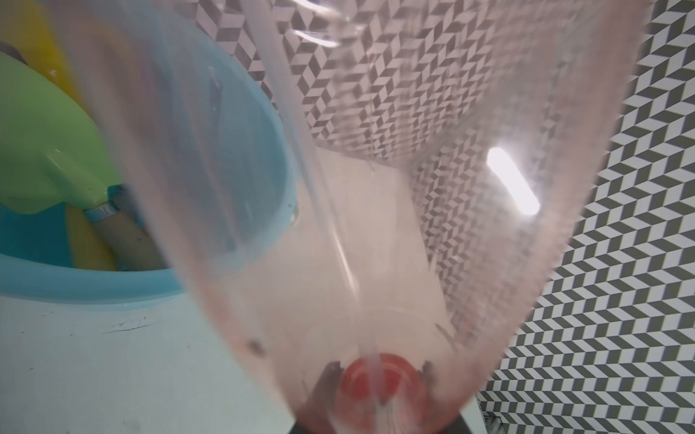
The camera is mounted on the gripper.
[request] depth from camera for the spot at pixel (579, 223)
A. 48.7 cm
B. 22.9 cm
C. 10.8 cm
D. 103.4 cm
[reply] A
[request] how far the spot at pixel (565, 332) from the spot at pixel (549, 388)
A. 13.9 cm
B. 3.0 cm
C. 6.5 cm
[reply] A
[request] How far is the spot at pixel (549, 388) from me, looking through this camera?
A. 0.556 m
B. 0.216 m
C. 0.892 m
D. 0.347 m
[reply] A
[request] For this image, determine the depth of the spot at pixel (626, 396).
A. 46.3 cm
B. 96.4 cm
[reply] A
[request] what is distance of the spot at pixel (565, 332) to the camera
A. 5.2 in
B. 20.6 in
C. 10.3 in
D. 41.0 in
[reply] B
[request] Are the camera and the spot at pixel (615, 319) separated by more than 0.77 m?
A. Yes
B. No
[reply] B
